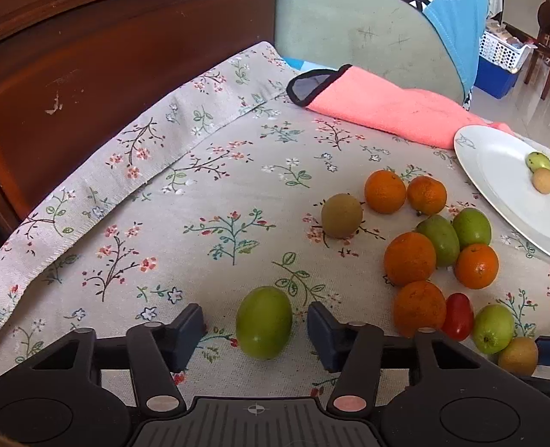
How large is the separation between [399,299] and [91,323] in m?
0.172

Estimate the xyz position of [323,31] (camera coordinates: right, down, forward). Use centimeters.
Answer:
(7.8, -29.8, 42.9)

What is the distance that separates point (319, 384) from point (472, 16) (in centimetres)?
47.5

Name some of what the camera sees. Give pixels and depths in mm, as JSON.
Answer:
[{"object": "green fruit", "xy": [264, 321], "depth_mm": 141}]

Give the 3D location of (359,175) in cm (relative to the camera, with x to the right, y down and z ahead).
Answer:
(6.9, -3.9, 25.4)

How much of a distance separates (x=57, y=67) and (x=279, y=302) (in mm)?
216

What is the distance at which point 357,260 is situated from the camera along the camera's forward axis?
197mm

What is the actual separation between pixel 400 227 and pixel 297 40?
0.386 meters

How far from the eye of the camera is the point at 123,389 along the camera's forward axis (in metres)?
0.132

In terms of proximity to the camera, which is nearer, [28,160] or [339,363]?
[339,363]

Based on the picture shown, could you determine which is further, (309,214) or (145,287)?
(309,214)

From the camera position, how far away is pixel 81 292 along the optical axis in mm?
171

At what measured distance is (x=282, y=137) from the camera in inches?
11.36

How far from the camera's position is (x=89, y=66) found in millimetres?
194

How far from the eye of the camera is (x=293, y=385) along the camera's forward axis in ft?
0.468

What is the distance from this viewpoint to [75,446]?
1.56 inches

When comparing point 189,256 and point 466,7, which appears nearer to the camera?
point 189,256

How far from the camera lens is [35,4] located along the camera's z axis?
11.8 cm
